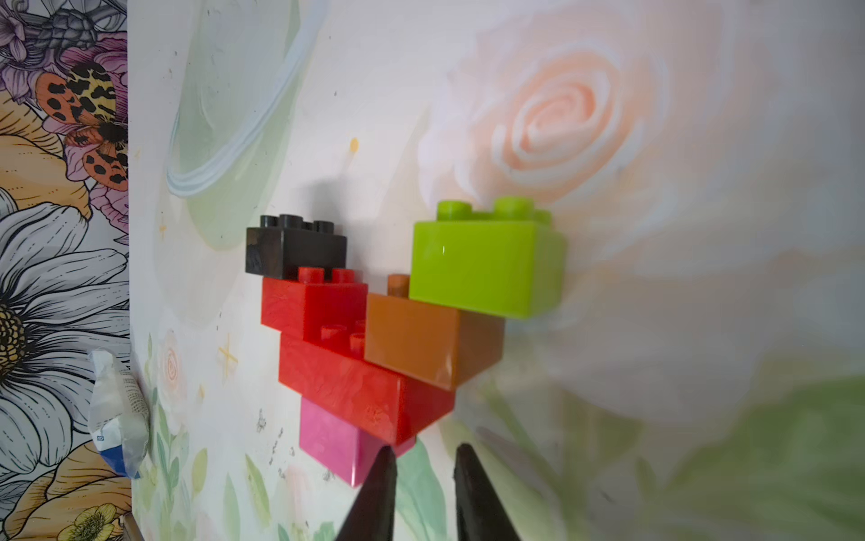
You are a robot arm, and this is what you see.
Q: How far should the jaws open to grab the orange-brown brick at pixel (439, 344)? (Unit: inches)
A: Probably around 0.8 in.
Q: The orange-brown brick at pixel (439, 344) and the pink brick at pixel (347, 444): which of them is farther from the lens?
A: The pink brick is the more distant one.
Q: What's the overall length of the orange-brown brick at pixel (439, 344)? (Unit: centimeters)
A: I'd say 4.2 cm.
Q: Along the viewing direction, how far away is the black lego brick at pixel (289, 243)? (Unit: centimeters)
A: Depth: 12.1 cm.
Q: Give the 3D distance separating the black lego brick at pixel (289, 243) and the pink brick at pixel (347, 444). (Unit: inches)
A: The distance is about 2.9 in.
